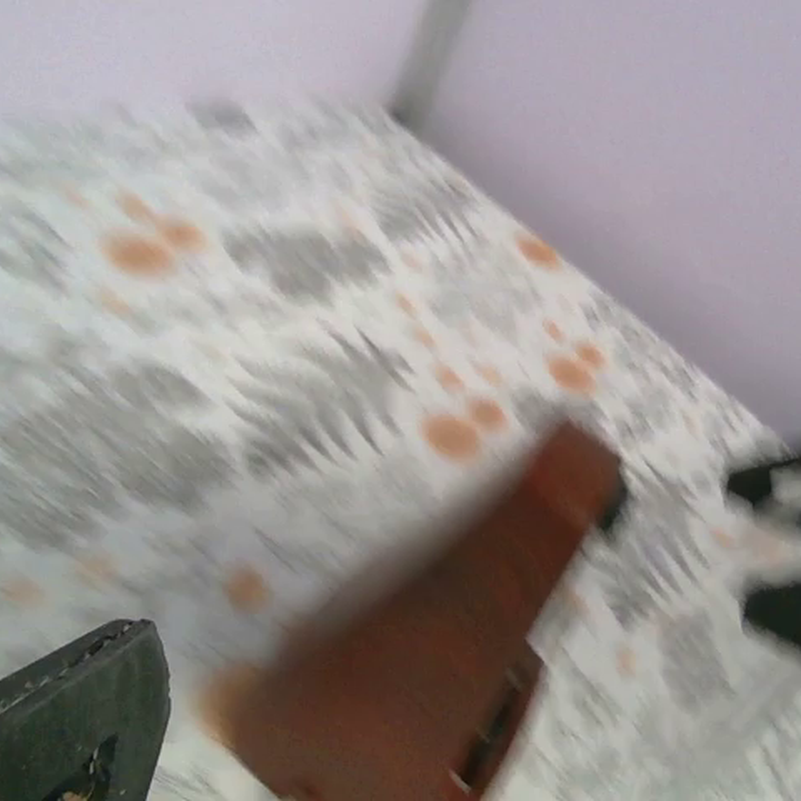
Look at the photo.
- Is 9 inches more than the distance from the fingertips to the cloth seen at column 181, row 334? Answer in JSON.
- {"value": false}
